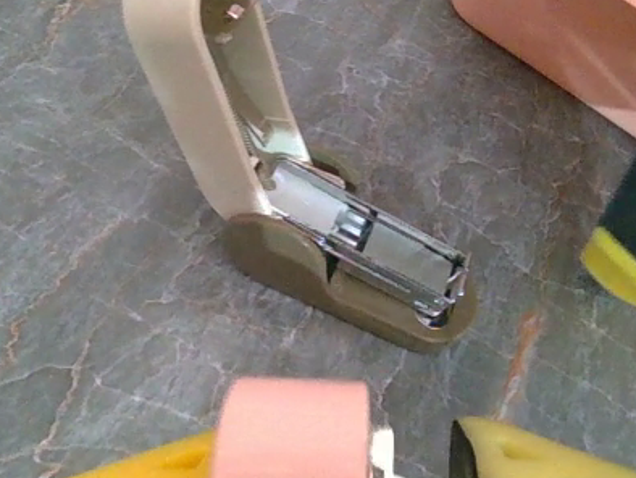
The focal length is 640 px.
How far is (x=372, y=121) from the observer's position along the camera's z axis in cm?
19.7

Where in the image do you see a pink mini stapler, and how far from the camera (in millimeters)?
(289, 477), 63 millimeters

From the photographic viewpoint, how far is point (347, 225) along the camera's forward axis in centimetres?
15.2

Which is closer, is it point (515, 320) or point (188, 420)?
point (188, 420)

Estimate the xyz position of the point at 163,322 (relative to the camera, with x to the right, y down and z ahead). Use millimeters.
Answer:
(-35, 19, 149)

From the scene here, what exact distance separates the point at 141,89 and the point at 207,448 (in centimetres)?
12.5

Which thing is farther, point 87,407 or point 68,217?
point 68,217

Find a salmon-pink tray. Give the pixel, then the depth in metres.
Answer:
(598, 8), 0.196 metres

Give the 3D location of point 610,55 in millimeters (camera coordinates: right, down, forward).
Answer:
(98, -61, 206)

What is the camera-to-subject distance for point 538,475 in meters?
0.073

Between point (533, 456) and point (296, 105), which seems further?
point (296, 105)

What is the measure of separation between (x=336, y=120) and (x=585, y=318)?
0.308 feet

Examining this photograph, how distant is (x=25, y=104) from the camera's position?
0.553 ft

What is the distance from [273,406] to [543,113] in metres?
0.186

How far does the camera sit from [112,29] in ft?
0.620

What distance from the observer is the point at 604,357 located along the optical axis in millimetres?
175

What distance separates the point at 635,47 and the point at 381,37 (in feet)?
0.273

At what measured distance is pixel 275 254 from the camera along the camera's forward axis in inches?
5.76

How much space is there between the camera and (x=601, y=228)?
14.8cm
